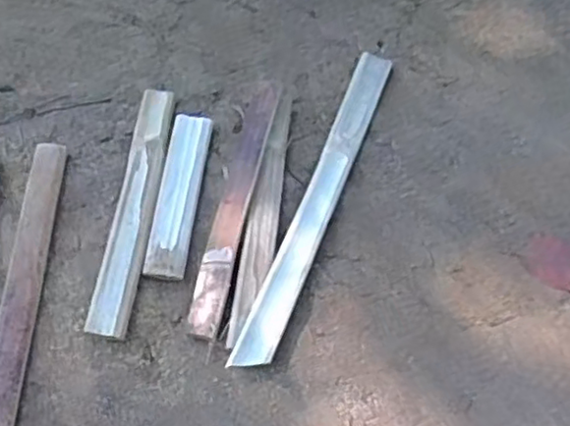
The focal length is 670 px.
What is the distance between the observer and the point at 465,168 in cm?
75.2

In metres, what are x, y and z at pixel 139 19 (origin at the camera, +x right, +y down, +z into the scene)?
(-0.181, -0.241, 0.811)

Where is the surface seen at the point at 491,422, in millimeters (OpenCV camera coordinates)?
(177, 182, 610)

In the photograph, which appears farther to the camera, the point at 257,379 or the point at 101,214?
the point at 101,214

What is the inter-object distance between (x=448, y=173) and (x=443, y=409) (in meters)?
0.259

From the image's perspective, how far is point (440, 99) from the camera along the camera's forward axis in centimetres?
80.1

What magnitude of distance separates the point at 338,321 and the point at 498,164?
10.28 inches

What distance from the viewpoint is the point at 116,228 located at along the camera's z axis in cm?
64.3

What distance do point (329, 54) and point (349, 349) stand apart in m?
0.373

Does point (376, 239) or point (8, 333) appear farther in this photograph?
point (376, 239)

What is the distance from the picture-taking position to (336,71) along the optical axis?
802 millimetres

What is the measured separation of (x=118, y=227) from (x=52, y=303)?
0.320 feet

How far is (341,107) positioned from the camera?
0.765 meters

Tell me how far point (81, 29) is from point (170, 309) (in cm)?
38.5

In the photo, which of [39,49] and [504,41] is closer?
[39,49]

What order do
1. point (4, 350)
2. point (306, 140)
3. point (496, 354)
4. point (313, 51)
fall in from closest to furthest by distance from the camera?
point (4, 350) → point (496, 354) → point (306, 140) → point (313, 51)

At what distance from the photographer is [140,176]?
675mm

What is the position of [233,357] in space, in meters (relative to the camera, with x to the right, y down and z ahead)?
(-0.046, 0.128, 0.588)

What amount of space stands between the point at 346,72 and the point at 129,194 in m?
0.306

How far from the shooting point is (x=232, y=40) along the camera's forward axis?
0.819 meters

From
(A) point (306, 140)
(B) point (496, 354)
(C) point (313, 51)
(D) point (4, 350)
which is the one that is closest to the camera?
(D) point (4, 350)

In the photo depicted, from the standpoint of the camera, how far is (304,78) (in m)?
0.796

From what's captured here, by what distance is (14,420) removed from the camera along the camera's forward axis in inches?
20.96
